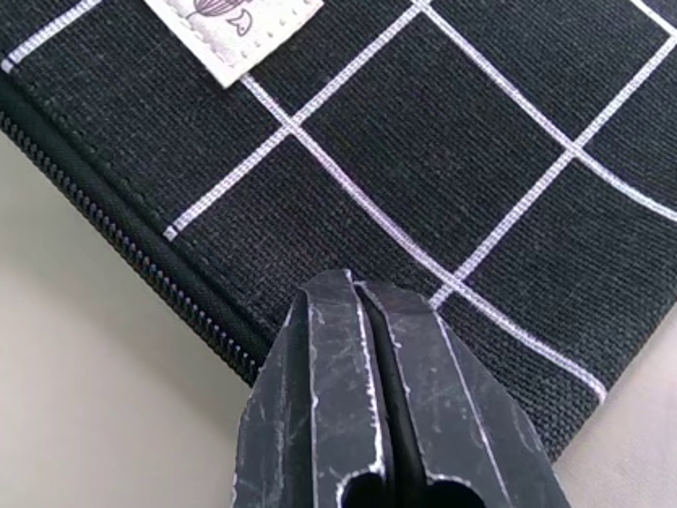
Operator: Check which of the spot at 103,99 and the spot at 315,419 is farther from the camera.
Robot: The spot at 103,99.
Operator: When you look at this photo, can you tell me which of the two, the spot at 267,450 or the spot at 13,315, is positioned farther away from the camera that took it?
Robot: The spot at 13,315.
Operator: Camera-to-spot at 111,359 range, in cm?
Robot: About 10.9 centimetres.
